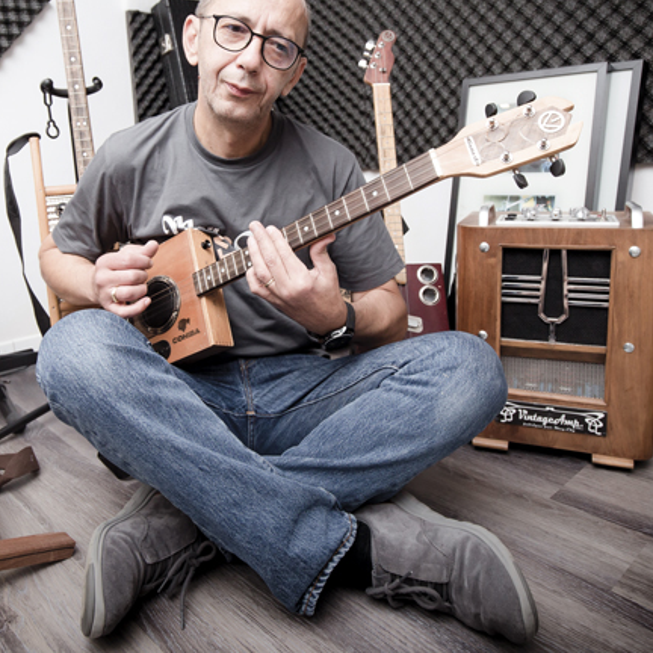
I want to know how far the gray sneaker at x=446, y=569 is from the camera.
81.0cm.
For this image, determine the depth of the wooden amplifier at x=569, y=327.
116.7cm.
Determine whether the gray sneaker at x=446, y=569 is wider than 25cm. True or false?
False.
